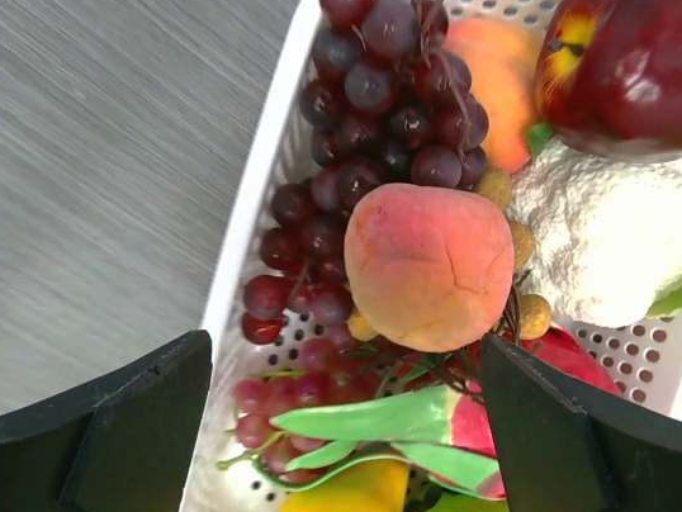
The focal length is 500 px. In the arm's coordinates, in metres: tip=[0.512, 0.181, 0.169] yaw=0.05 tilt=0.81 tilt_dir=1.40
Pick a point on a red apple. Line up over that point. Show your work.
Red apple: pixel (654, 57)
Going straight down, the gripper lands at: (306, 309)
Offset right in the picture ≈ 0.109 m
Offset up in the picture ≈ 0.095 m
Picture right, in the arm's axes = (cos(yaw), sin(yaw)) = (cos(0.05), sin(0.05)) = (0.999, 0.050)
Picture up, in the arm's axes = (-sin(yaw), cos(yaw)) = (-0.050, 0.999)
Move = offset right · picture right + offset up · picture up = 0.109 · (0.999, 0.050) + 0.095 · (-0.050, 0.999) = (0.104, 0.100) m
New position = tip + move = (0.512, 0.181) + (0.104, 0.100) = (0.616, 0.281) m
Length of the move = √(0.104² + 0.100²) = 0.144 m
Lined up already (within 0.02 m)? 0.144 ≥ 0.02, so no
